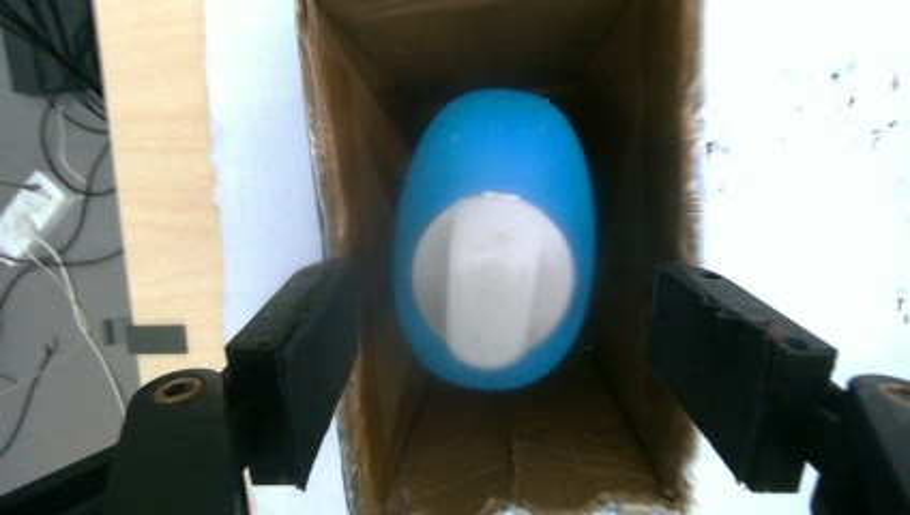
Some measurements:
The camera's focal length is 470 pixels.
Please tell me the depth of the blue bottle as seen from the camera. Measure in cm. Use a full sentence. The blue bottle is at a depth of 11.1 centimetres.
How far should the jaws open to grab the white cap in cm? Use a full sentence. The white cap is approximately 3.3 centimetres in width.
